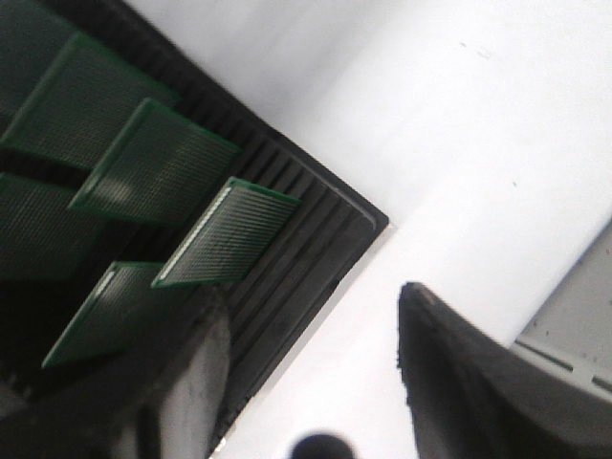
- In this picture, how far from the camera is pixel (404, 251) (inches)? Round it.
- approximately 12 inches
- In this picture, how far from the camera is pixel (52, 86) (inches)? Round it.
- approximately 8 inches
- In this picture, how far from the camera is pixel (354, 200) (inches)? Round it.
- approximately 11 inches
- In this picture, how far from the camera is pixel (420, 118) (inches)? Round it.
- approximately 12 inches
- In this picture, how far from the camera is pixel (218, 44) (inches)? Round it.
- approximately 12 inches
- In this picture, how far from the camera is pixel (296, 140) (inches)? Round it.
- approximately 12 inches
